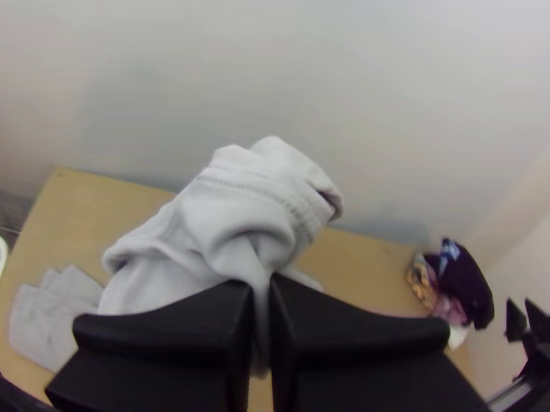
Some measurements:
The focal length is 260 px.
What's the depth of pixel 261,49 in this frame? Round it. 15 in
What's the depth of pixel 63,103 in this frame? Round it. 14 in
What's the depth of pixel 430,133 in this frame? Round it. 21 in
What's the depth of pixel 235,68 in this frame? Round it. 16 in
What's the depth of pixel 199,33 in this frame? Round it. 13 in
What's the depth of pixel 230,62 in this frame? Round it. 15 in
